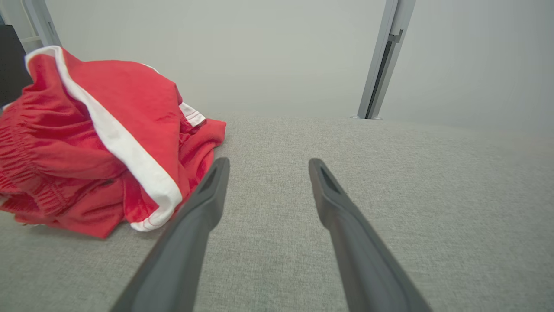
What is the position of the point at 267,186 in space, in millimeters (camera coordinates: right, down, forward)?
(-10, 42, 243)

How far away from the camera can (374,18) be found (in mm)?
567

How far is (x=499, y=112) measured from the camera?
668mm

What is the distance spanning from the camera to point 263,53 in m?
0.636

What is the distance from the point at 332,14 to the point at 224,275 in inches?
25.40

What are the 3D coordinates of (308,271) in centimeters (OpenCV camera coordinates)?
(2.6, 9.7, 16.8)

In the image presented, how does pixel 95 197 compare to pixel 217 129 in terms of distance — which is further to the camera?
pixel 217 129

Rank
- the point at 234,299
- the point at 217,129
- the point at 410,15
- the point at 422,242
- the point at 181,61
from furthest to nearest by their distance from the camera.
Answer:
the point at 181,61
the point at 410,15
the point at 217,129
the point at 422,242
the point at 234,299

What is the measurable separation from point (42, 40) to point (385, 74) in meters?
1.112

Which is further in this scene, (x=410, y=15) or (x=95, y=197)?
(x=410, y=15)

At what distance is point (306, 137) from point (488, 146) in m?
0.290

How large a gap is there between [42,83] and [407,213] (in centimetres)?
34.5

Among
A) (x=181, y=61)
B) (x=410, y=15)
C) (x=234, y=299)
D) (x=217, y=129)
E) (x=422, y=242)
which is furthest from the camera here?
(x=181, y=61)

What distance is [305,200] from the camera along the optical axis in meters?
0.226

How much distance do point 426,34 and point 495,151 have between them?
431 millimetres

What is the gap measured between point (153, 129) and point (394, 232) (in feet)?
0.783

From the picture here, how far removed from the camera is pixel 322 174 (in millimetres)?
94

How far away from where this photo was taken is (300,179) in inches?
9.94

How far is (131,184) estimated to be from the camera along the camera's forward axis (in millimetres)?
192

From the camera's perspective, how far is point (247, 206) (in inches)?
8.62

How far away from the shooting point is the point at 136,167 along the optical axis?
166 mm

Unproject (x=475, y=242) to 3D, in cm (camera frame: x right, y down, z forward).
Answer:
(18.2, 8.5, 18.6)

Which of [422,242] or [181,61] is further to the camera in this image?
[181,61]
